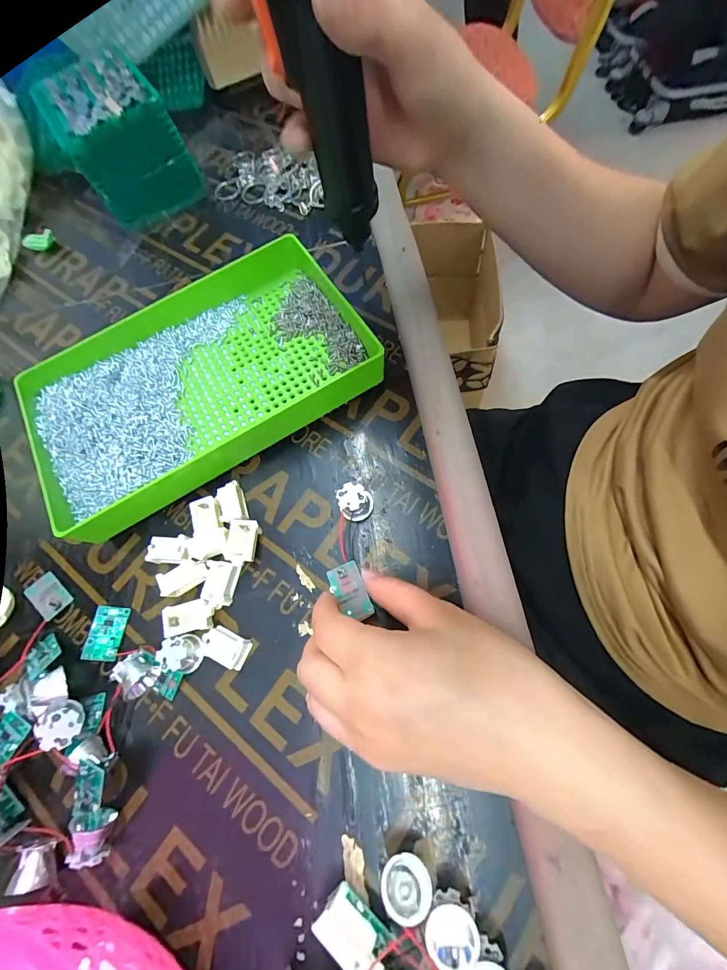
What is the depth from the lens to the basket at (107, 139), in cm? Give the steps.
Edge pixels: (75, 60), (162, 218)
True span parallel to the image plane ≈ 17.1 cm
Span in pixels = sqrt((162 - 75)^2 + (218 - 60)^2) = 180 px
Focal length ≈ 380 px
Distance = focal length * true span / span in pixels = 380 * 17.1 / 180 = 36.1 cm
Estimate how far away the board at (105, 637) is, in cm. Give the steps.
Edge pixels: (114, 607), (96, 662)
True span parallel to the image plane ≈ 3.8 cm
Span in pixels = sqrt((114 - 96)^2 + (662 - 607)^2) = 58 px
Distance = focal length * true span / span in pixels = 380 * 3.8 / 58 = 24.9 cm
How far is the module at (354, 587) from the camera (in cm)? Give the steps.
Edge pixels: (340, 565), (362, 621)
True span parallel to the image plane ≈ 3.6 cm
Span in pixels = sqrt((362 - 340)^2 + (621 - 565)^2) = 60 px
Distance = focal length * true span / span in pixels = 380 * 3.6 / 60 = 22.8 cm
